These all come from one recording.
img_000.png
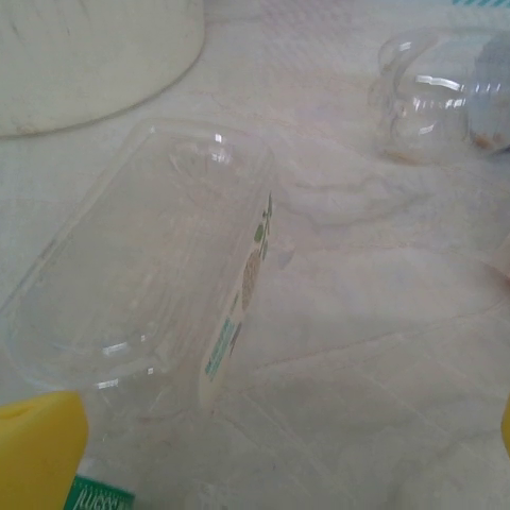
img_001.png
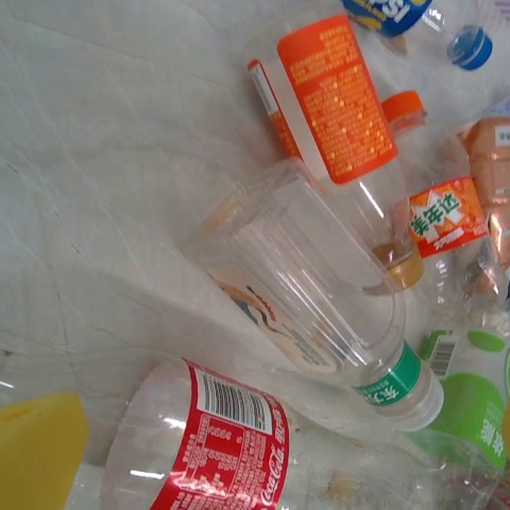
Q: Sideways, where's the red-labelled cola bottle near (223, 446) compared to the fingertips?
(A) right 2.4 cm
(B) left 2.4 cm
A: B
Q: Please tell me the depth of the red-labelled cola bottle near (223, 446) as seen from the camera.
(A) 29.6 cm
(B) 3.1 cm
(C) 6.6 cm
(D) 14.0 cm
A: D
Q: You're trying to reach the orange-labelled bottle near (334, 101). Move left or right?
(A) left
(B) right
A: B
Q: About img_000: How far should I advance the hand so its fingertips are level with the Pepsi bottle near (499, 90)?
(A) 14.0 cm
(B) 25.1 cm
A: A
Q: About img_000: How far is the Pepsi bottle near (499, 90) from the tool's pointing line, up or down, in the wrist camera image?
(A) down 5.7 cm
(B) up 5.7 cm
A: B
